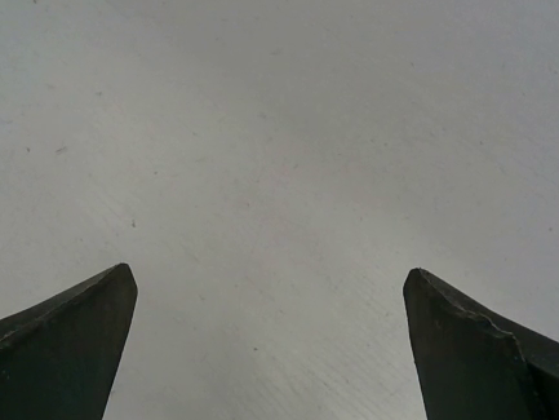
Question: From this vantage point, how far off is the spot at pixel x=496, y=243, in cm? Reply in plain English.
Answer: The distance from the camera to the spot at pixel x=496, y=243 is 28.9cm.

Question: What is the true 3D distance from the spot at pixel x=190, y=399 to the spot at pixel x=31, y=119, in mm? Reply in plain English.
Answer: Between the spot at pixel x=190, y=399 and the spot at pixel x=31, y=119, the distance is 193mm.

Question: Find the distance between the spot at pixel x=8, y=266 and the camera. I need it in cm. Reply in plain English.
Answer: Seen from the camera, the spot at pixel x=8, y=266 lies at a depth of 26.7cm.

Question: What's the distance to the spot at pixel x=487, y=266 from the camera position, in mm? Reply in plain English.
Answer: The spot at pixel x=487, y=266 is at a depth of 282mm.

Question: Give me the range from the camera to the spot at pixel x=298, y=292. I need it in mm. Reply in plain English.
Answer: Looking through the camera, the spot at pixel x=298, y=292 is about 269mm away.

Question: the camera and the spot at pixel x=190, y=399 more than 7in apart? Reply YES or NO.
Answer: YES

